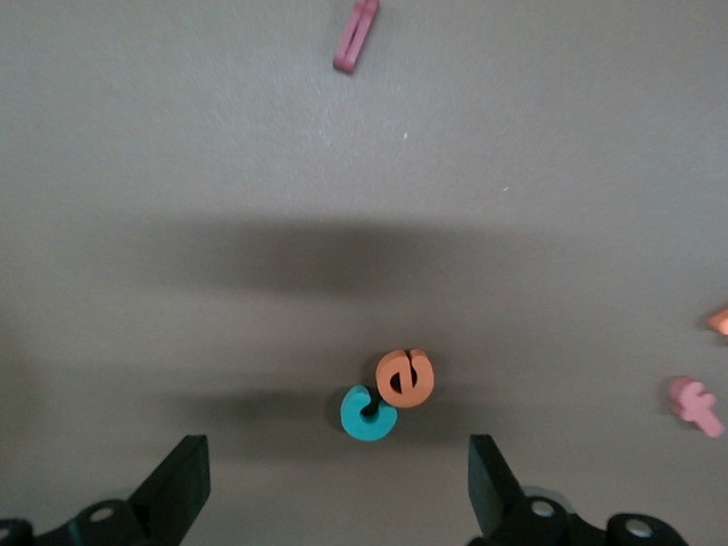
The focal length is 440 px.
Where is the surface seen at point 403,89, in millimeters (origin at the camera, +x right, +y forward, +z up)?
(14, 175, 75)

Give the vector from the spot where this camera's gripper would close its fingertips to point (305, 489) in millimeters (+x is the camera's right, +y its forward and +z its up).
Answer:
(-19, 46, -39)

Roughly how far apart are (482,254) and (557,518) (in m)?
0.112

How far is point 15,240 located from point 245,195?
3.73 inches

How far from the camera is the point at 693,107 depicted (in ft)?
0.603

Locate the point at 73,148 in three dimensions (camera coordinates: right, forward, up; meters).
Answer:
(-0.115, 0.171, 0.051)

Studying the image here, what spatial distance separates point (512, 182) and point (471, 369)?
3.35 inches

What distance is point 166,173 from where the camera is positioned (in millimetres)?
176

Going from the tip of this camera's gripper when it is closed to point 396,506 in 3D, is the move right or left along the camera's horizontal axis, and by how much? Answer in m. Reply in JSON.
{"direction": "right", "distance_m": 0.025}

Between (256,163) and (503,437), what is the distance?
0.169 meters

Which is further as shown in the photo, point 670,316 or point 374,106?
point 670,316

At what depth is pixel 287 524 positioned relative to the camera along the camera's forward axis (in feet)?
0.701

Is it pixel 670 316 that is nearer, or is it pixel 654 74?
pixel 654 74

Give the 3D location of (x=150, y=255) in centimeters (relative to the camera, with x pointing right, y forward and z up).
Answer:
(-9.0, 18.2, 0.9)

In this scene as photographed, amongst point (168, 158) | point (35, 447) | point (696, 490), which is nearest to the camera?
point (168, 158)

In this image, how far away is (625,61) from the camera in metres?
0.178

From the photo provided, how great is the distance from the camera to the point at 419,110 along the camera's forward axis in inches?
6.97

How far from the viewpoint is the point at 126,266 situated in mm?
182

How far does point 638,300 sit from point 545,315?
44 mm

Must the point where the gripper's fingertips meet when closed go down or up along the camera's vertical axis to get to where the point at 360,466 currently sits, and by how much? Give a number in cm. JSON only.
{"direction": "down", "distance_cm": 2.8}

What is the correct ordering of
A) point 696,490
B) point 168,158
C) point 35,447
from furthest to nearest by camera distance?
point 696,490 → point 35,447 → point 168,158

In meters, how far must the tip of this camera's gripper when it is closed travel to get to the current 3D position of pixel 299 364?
0.045

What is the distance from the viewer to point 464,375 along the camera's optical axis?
0.203 meters

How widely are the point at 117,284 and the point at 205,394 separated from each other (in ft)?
0.197

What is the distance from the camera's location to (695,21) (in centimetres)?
17.7

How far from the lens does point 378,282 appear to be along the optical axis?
0.191m

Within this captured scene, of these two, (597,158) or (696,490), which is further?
(696,490)
